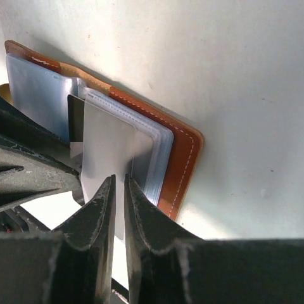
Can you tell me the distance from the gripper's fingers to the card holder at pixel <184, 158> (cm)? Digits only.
4.1
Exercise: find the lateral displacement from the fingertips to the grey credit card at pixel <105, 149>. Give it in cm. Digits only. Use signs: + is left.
0.8
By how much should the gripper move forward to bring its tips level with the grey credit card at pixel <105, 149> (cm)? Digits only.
1.9
